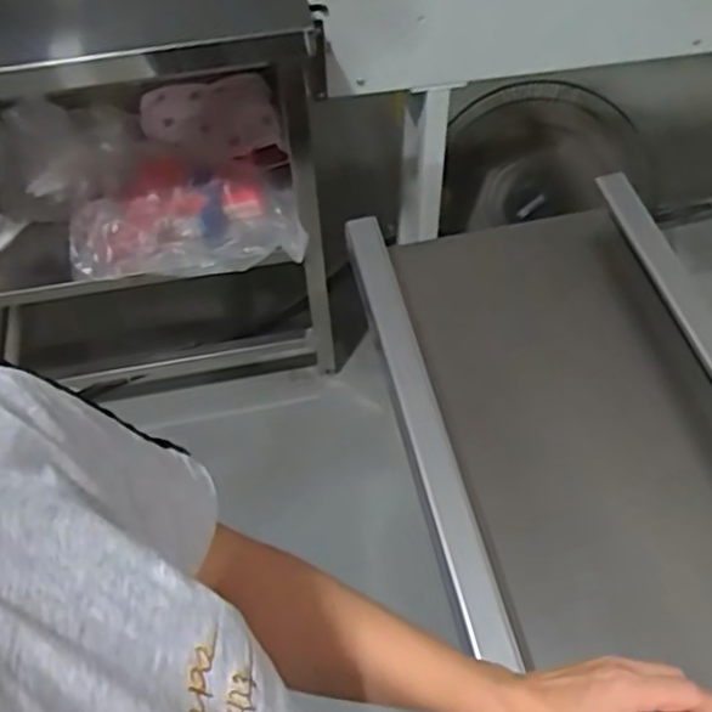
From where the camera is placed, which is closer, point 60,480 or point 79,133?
point 60,480

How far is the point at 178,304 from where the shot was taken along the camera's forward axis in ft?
5.980

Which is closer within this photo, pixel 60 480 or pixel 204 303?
pixel 60 480

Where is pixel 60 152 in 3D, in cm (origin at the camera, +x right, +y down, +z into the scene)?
(-56.6, -38.9, 144.4)

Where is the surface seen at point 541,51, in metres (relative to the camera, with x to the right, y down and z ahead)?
(0.313, -0.515, 1.277)

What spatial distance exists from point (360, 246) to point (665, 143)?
5.371 ft

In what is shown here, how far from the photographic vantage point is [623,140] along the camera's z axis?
159.0 centimetres

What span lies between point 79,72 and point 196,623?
3.188 feet

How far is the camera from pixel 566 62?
1307mm

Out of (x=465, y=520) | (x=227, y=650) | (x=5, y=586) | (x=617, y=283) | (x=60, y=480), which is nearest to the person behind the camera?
(x=5, y=586)

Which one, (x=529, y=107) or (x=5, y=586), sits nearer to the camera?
(x=5, y=586)

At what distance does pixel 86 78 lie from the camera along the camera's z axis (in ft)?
3.470

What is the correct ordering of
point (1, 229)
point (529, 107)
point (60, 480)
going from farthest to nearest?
point (529, 107) → point (1, 229) → point (60, 480)

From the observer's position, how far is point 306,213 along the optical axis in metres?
1.515

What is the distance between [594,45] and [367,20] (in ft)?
1.360

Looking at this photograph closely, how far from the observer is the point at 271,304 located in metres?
1.817

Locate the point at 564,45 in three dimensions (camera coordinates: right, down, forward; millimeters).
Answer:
(350, -522, 1270)

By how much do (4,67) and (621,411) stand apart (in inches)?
35.35

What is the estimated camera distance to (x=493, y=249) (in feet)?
2.724

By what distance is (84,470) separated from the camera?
270 mm

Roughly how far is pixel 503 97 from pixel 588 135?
19.8cm

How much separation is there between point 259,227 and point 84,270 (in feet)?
1.057

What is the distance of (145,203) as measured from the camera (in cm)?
139.5
